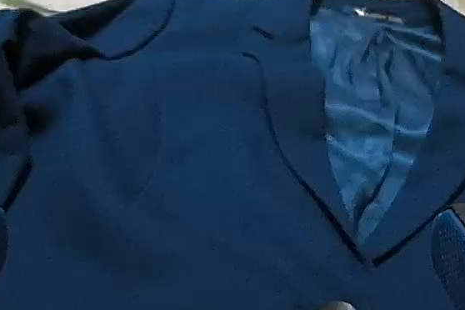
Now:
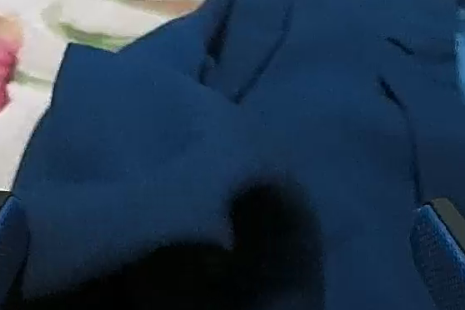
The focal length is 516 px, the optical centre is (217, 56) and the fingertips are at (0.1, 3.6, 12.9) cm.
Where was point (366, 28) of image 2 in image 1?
[235, 21]
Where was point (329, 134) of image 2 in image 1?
[194, 76]
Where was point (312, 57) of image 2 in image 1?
[187, 38]
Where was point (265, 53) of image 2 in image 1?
[147, 37]
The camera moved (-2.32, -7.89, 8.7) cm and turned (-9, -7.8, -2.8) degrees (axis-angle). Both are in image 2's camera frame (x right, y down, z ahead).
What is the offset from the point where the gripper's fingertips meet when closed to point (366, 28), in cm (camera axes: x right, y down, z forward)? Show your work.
Same point in image 1: (235, 21)
Lens distortion: small
Corrected for the turn = (235, 21) rotated by (9, 7.8, 2.8) degrees = (311, -60)
Parallax in y = -60 - 28 = -88 px
Pixels from centre = -60 - 56 = -116 px
Depth = (focal length * move down - pixels from centre * move ahead) / parallax = (516 * (-7.89) - (-116) * 8.7) / (-88) = (-4071.24 - (-1009.2)) / (-88) = -3062.04 / (-88) = 34.8 cm
Right of the camera ~ 10.4 cm
Down from the camera ~ -1.9 cm
From the fingertips = (right, down, depth) - fingertips = (10.4, -1.9, 34.8) - (0.1, 3.6, 12.9) = (10.3, -5.5, 21.9) cm
Is that point where the fingertips would close? no
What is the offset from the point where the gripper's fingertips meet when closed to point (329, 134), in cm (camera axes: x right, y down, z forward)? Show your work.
Same point in image 1: (194, 76)
Lens distortion: small
Corrected for the turn = (194, 76) rotated by (9, 7.8, 2.8) degrees = (266, -5)
Parallax in y = -5 - 134 = -139 px
Pixels from centre = -5 - 56 = -61 px
Depth = (focal length * move down - pixels from centre * move ahead) / parallax = (516 * (-7.89) - (-61) * 8.7) / (-139) = (-4071.24 - (-530.7)) / (-139) = -3540.54 / (-139) = 25.5 cm
Right of the camera ~ 5.7 cm
Down from the camera ~ 4.0 cm
From the fingertips = (right, down, depth) - fingertips = (5.7, 4.0, 25.5) - (0.1, 3.6, 12.9) = (5.6, 0.4, 12.6) cm
Is that point where the fingertips would close? no
